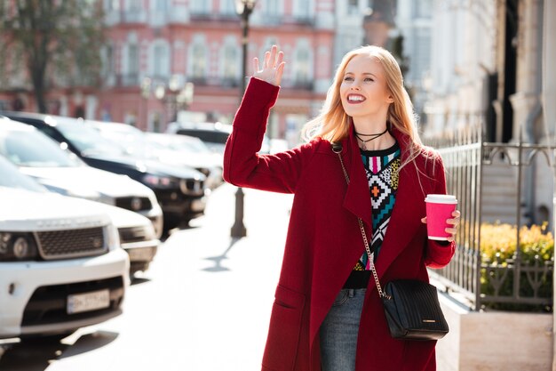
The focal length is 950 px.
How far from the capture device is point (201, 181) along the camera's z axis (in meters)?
17.3

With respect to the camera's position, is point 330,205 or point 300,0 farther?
point 300,0

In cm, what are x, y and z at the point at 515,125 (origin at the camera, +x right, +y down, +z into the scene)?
(446, -113, 1784)

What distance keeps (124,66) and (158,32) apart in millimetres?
3164

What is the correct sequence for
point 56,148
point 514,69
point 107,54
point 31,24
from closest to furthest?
point 56,148, point 514,69, point 31,24, point 107,54

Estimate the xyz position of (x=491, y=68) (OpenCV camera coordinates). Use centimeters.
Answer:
(463, -252, 2064)

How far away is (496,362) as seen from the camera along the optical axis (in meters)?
6.02

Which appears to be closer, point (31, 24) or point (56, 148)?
point (56, 148)

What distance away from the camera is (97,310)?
6973mm

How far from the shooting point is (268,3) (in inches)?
2459

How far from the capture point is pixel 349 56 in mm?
3723

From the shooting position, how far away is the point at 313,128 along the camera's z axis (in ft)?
13.3

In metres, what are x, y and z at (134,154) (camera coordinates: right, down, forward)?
(-2.54, -0.55, 16.88)

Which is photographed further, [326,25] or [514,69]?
[326,25]

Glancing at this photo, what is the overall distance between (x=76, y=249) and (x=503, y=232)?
3099 mm

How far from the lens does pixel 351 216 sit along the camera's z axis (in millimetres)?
3547

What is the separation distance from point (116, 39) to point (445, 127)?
38.8 m

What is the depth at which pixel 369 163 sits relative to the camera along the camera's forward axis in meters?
3.70

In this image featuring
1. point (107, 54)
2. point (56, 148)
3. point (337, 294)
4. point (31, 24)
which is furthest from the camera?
point (107, 54)

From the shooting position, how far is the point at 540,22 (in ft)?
53.4

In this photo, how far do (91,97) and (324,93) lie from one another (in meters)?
15.6

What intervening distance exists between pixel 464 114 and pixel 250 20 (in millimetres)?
41939

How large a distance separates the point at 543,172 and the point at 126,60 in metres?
50.4
